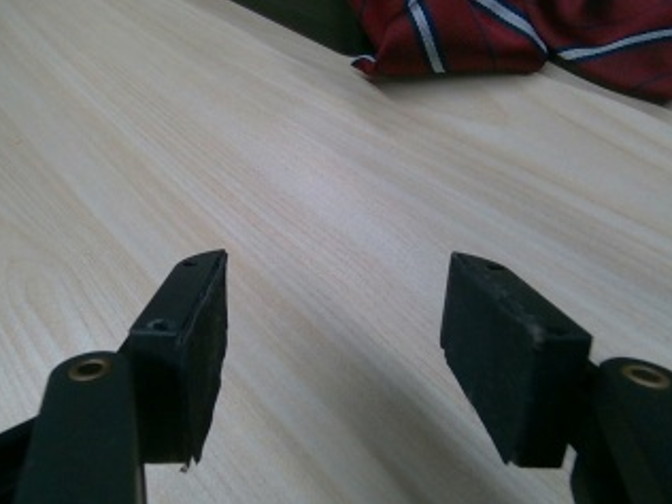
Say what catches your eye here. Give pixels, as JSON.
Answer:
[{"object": "red striped tie", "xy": [564, 32]}]

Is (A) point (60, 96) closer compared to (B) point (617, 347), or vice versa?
(B) point (617, 347)

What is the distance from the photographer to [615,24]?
188 millimetres

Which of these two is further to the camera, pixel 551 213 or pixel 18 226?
pixel 18 226

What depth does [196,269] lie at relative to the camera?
0.297 ft

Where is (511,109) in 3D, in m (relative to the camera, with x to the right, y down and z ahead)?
(0.065, -0.054, 0.181)

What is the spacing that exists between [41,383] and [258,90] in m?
0.144

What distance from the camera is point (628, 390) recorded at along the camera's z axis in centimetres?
6.5

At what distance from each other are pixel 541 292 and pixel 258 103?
13.3 centimetres

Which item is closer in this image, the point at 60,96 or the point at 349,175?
the point at 349,175

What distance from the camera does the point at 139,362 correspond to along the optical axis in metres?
0.068

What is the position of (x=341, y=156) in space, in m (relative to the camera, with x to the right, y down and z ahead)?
(0.002, -0.037, 0.180)

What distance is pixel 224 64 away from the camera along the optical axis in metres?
0.211

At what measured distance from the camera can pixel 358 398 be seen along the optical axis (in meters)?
0.139

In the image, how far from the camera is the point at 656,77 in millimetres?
172

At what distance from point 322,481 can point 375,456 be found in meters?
0.016

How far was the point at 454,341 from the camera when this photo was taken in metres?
0.095

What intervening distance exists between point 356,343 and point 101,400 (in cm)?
9.6
